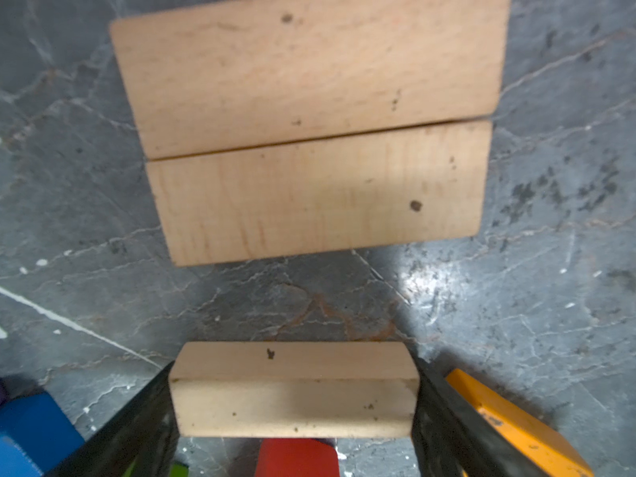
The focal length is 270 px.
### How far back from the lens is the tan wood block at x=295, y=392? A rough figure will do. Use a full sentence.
The z-distance from the camera to the tan wood block at x=295, y=392 is 0.08 m.

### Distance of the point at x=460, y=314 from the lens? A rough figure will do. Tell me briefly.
The point at x=460, y=314 sits 0.09 m from the camera.

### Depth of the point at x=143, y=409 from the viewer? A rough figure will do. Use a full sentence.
From where the picture was taken, the point at x=143, y=409 is about 0.07 m away.

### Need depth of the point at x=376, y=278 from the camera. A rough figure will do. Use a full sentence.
Judging by eye, the point at x=376, y=278 is 0.09 m from the camera.

